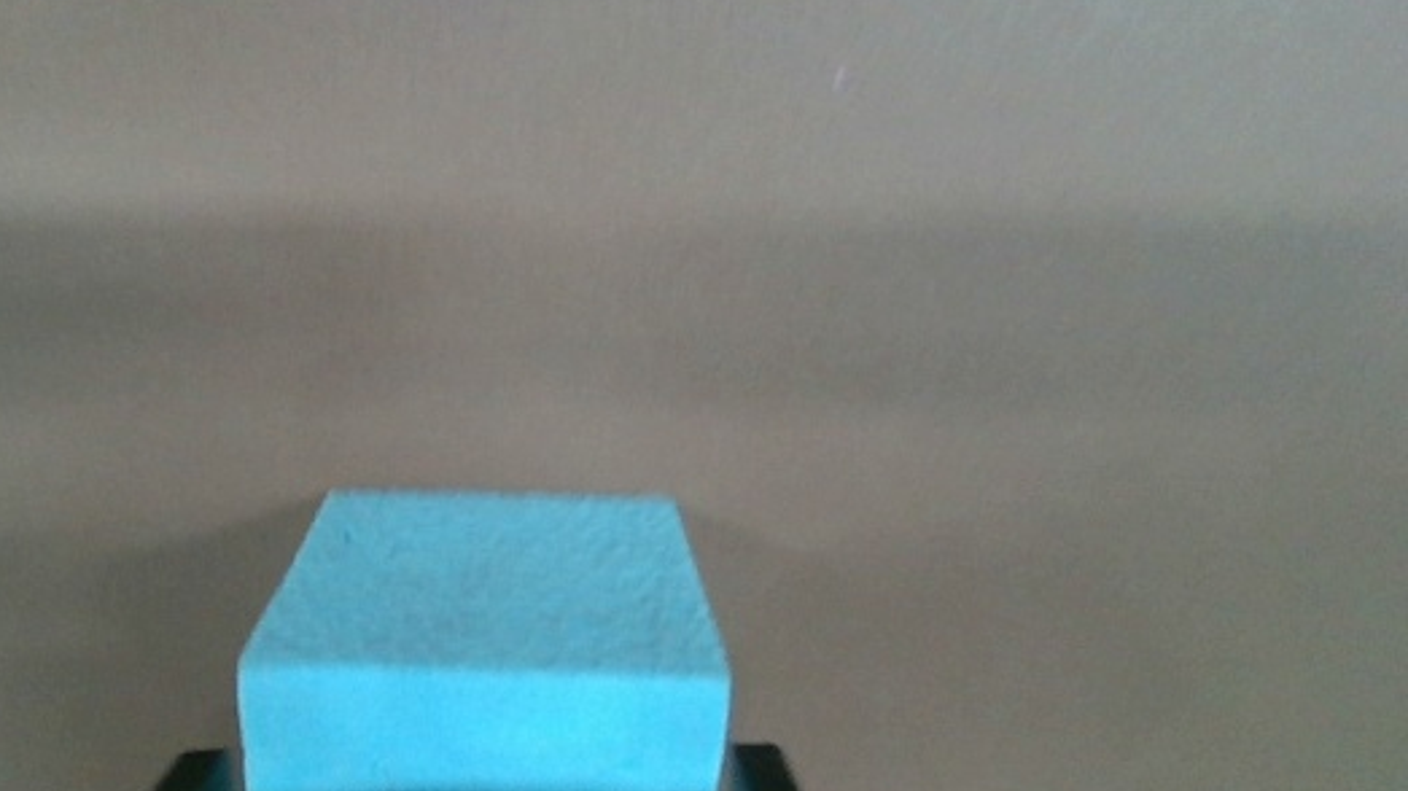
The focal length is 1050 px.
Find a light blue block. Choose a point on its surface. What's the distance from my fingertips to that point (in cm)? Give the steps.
Where the fingertips would meet: pixel (484, 776), depth ≈ 16.4 cm
Light blue block: pixel (483, 687), depth ≈ 12.0 cm
Forward = object depth - fingertip depth = 12.0 - 16.4 = -4.4 cm
Right of the fingertips ≈ 0.3 cm
Down from the fingertips ≈ -2.6 cm
Straight-line distance = sqrt(forward^2 + right^2 + down^2) = sqrt((-4.4)^2 + 0.3^2 + (-2.6)^2) = 5.1 cm
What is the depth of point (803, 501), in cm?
17.6
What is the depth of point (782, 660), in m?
0.185
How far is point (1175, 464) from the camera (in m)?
0.175
